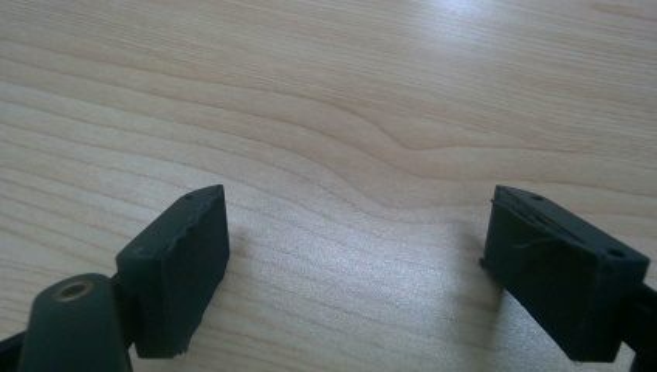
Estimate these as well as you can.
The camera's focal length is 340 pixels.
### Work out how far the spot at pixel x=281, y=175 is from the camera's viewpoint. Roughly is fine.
5 inches.

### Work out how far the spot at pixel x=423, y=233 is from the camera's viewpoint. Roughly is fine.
4 inches.

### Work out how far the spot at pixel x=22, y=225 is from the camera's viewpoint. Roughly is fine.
4 inches.

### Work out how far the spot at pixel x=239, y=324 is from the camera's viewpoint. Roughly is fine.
4 inches.

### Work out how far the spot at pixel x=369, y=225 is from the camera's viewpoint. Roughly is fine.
4 inches.

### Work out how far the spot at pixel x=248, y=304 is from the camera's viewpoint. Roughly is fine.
4 inches.

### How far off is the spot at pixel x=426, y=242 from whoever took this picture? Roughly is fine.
4 inches.

